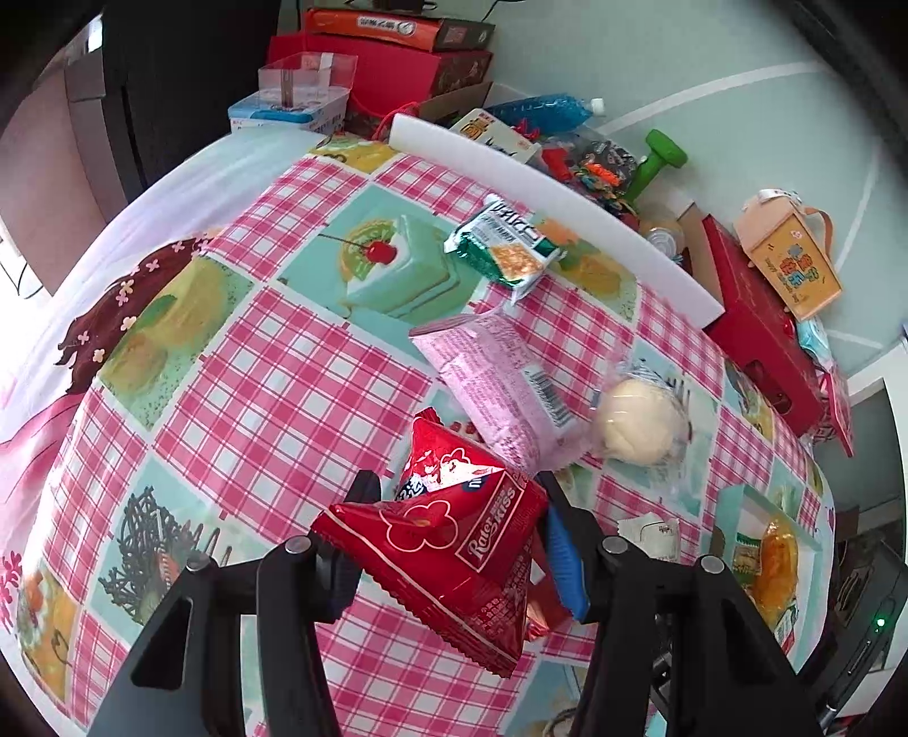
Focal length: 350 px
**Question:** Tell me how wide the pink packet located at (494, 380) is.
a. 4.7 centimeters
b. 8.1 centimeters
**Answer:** a.

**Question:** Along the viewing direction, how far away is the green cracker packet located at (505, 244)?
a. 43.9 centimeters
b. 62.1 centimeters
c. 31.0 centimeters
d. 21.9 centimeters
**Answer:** d.

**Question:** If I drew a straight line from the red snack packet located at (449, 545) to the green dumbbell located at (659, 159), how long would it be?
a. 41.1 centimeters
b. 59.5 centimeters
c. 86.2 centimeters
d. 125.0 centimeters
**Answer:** b.

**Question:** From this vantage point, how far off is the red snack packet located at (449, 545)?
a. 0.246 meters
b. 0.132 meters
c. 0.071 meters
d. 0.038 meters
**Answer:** c.

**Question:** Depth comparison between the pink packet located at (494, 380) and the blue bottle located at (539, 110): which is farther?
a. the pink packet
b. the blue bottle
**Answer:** b.

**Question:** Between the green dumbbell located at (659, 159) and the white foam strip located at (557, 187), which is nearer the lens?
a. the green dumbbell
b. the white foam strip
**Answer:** b.

